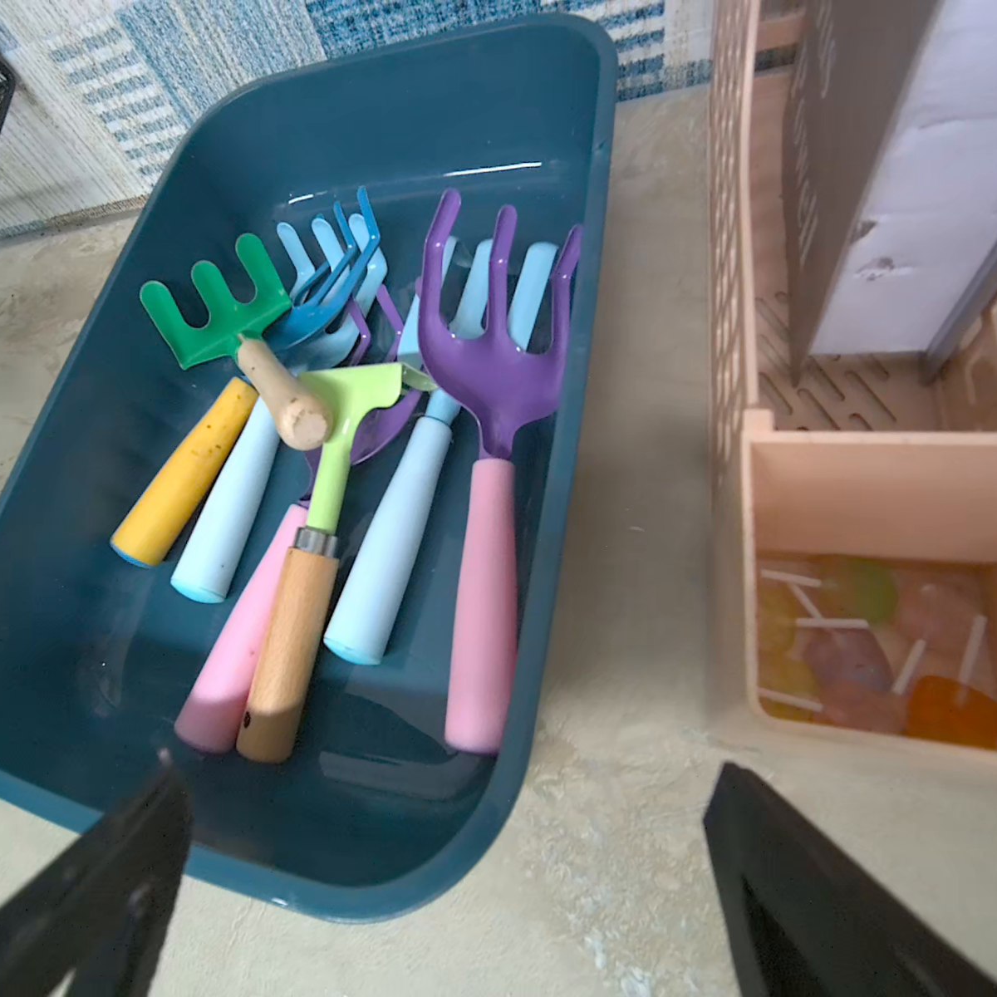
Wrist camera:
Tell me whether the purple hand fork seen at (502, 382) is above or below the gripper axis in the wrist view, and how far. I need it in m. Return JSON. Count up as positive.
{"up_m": 0.019}
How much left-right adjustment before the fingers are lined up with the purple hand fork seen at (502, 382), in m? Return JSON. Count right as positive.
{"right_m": 0.020}
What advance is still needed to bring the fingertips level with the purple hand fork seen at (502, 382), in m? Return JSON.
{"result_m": 0.181}
